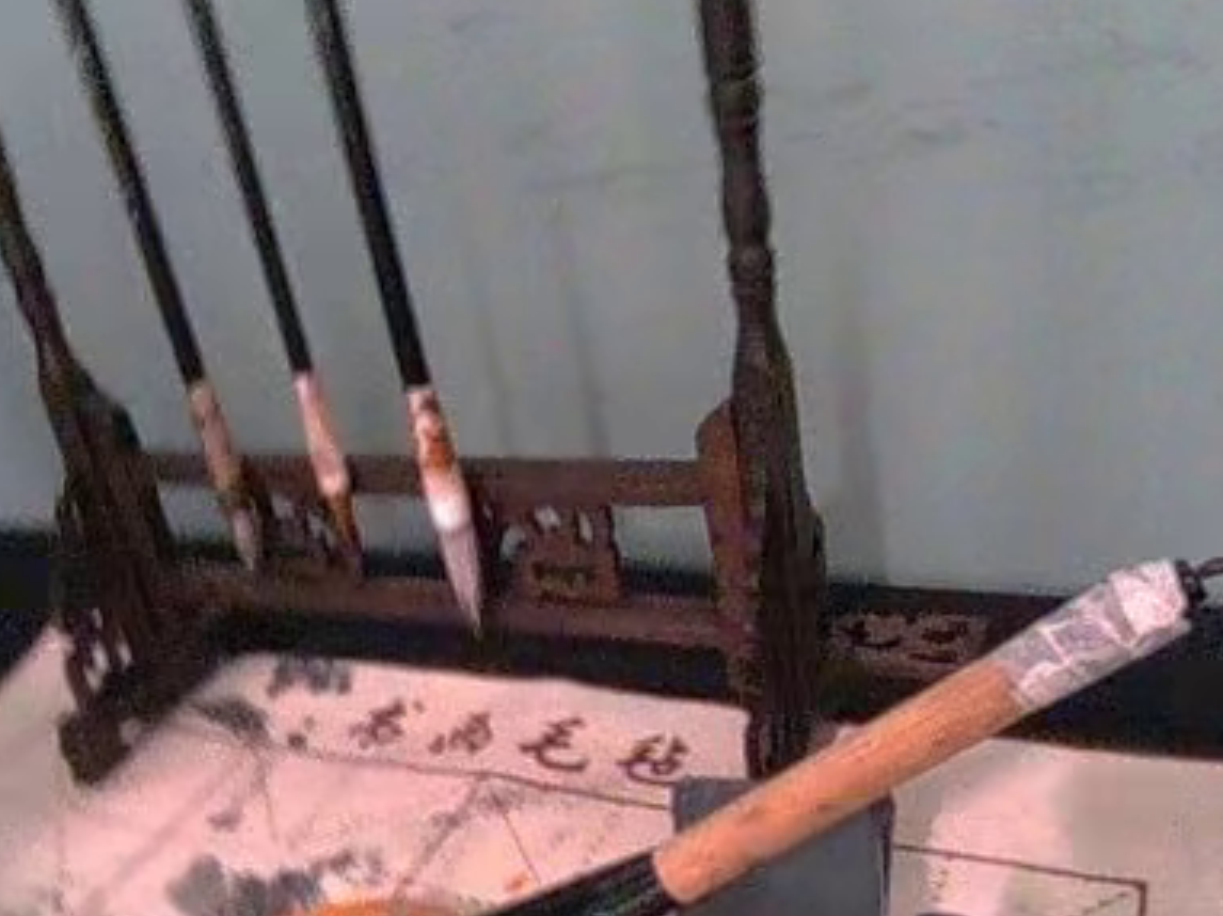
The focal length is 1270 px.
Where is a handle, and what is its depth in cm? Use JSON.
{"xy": [1128, 619], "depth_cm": 21.5}
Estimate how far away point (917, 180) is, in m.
0.412
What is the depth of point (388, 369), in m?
0.544
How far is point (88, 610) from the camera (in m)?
0.453
